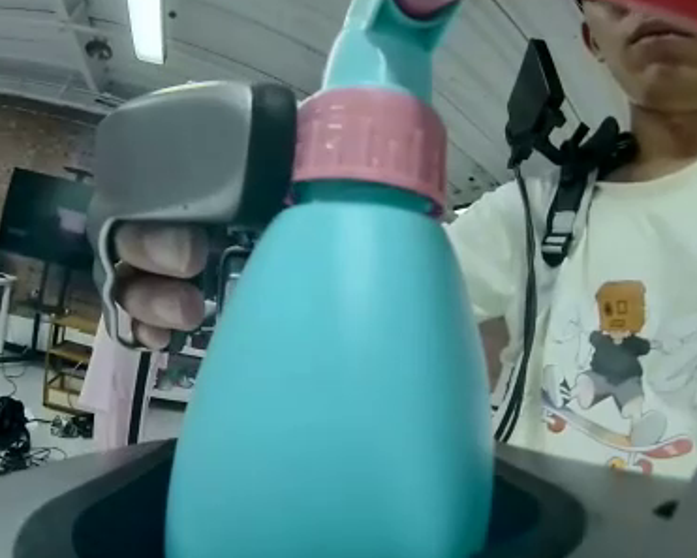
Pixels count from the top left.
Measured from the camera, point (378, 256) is three inches away.
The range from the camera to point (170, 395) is eighty-one inches.
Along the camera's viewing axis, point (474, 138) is one hundred four inches out.
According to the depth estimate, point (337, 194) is three inches from the camera.
